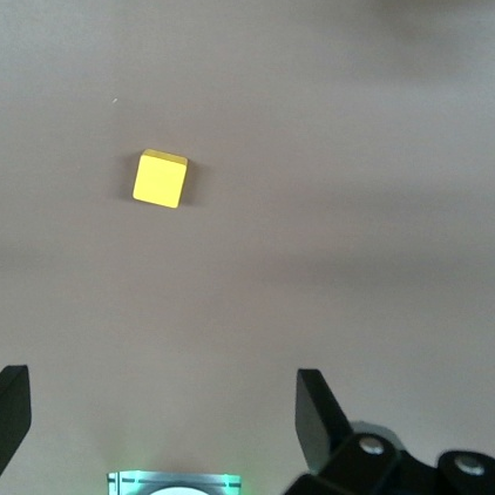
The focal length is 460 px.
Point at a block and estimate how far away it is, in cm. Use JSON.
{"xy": [162, 171], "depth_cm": 48.4}
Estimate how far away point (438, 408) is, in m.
0.626
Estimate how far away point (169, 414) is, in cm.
63.2
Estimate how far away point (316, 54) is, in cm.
49.6
